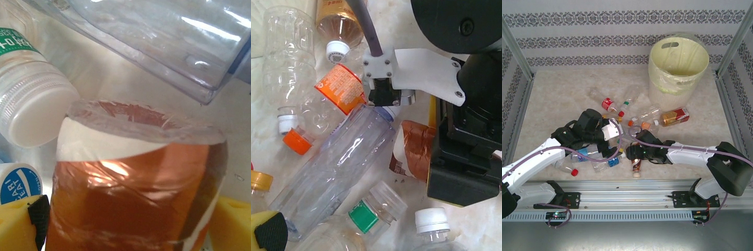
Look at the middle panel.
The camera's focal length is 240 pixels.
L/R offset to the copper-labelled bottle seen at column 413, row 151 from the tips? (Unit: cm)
0.7cm to the right.

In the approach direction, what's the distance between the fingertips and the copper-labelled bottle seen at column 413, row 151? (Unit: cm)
Roughly 12.8cm.

